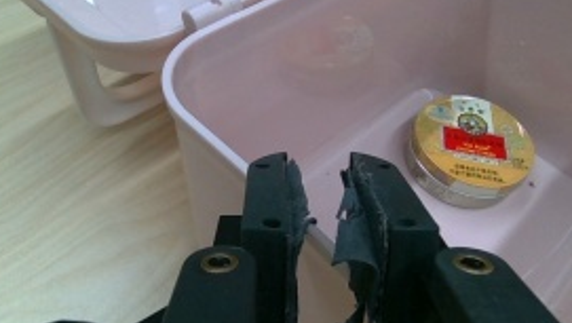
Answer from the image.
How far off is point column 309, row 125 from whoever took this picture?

approximately 23.7 cm

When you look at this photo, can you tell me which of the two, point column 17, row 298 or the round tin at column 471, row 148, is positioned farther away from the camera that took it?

the round tin at column 471, row 148

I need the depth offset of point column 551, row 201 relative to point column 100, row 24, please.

approximately 7.0 cm

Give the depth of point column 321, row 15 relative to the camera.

approximately 18.9 cm

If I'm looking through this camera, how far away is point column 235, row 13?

approximately 15.8 cm

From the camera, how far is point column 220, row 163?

approximately 11.0 cm

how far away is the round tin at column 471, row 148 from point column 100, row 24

approximately 20.5 cm

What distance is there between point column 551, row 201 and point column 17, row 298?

approximately 29.6 cm

